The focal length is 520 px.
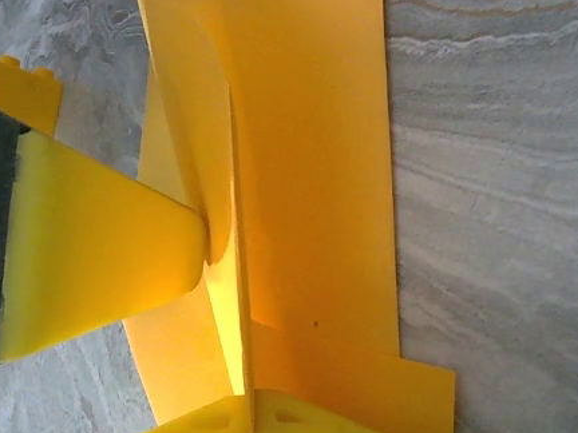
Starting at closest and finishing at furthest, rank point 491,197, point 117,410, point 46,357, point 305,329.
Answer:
point 491,197 → point 305,329 → point 117,410 → point 46,357

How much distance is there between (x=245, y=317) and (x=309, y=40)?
60 mm

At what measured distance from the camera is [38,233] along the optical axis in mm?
75

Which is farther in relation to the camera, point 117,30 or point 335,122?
point 117,30

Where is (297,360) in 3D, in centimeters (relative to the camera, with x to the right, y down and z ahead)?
(0.2, 2.8, 10.2)

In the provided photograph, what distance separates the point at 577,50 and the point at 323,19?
52 millimetres

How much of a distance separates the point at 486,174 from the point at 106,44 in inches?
6.89

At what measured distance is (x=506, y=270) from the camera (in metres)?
0.079

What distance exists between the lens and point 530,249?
77 millimetres

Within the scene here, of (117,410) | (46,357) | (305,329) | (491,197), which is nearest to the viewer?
(491,197)

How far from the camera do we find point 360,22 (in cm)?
10.6

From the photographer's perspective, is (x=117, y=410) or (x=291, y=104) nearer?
(x=291, y=104)

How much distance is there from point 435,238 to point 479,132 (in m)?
0.018

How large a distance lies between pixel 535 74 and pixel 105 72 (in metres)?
0.169

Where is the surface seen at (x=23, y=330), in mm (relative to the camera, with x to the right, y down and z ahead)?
(-40, 17, 74)

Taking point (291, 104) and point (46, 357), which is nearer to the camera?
point (291, 104)

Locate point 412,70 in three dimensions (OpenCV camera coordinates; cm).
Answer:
(2.2, -2.7, 9.7)

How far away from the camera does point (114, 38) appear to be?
8.00 inches

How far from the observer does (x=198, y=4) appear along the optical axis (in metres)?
0.147

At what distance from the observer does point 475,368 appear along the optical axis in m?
0.079

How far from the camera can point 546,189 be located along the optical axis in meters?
0.077

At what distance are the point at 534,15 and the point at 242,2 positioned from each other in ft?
0.240

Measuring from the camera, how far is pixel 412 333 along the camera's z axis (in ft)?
0.287
